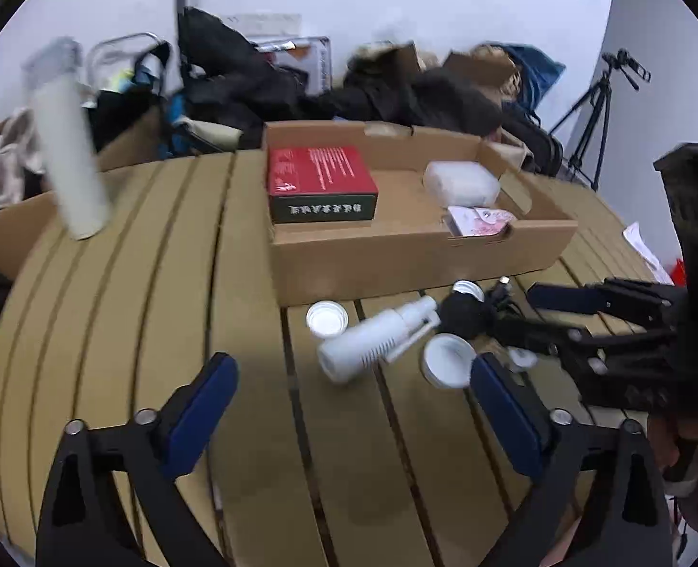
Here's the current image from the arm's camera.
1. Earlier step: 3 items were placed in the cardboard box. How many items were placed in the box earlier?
3 items were placed in the box earlier.
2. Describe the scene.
A slatted table holds an open cardboard box with a few packages in it, and some small white items lie in front of it. Dark gripper fingers reach in from the bottom, and another gripper comes in from the right. Bags and other clutter are piled against the wall behind, near a tripod.
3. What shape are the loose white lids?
The loose white lids are round.
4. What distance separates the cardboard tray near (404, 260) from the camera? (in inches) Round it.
Roughly 8 inches
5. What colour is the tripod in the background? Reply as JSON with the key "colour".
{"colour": "black"}
